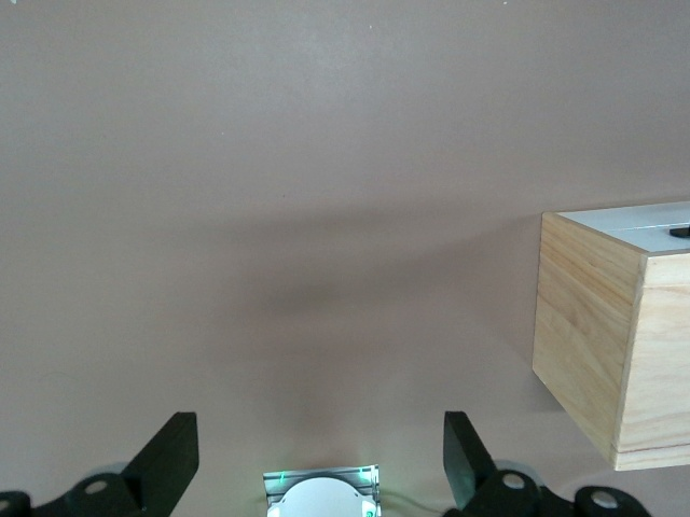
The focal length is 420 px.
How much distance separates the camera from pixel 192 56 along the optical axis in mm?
495

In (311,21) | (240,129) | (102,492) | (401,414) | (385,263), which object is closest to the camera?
(102,492)

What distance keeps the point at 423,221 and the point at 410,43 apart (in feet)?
0.729

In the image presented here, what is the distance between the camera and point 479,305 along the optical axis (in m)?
0.622

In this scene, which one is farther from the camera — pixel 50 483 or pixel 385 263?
pixel 50 483

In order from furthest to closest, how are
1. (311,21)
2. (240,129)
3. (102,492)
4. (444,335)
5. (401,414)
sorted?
(401,414) → (444,335) → (240,129) → (311,21) → (102,492)

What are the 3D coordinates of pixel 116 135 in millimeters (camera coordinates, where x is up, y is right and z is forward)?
(161, -290, 519)

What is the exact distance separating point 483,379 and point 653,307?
31.0 centimetres

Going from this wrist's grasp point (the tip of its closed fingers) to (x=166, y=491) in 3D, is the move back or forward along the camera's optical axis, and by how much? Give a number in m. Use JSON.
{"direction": "back", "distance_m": 0.038}

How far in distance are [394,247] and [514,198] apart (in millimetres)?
178

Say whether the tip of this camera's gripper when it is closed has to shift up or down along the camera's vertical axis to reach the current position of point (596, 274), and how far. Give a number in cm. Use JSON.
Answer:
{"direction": "up", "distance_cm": 5.0}

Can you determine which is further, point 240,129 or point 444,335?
point 444,335

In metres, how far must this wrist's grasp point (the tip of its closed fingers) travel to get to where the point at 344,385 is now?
0.509

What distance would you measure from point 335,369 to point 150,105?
0.445m

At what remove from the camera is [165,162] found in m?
0.533

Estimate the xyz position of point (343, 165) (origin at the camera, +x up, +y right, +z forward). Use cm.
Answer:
(12.8, -0.7, 54.5)

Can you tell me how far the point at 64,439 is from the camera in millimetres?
665

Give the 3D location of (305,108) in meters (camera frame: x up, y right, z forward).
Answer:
(0.193, -0.053, 0.520)

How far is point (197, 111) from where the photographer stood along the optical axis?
51.5 cm

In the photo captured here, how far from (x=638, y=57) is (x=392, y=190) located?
34.5 centimetres

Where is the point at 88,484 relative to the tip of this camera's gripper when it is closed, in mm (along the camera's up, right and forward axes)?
(7, -54, -61)

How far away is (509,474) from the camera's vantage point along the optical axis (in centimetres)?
10.6

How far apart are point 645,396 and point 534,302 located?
20.9 centimetres

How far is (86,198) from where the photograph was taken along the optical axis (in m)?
0.544

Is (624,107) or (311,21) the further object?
(624,107)

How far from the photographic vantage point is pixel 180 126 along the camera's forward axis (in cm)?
52.0

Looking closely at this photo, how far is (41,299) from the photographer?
23.09 inches
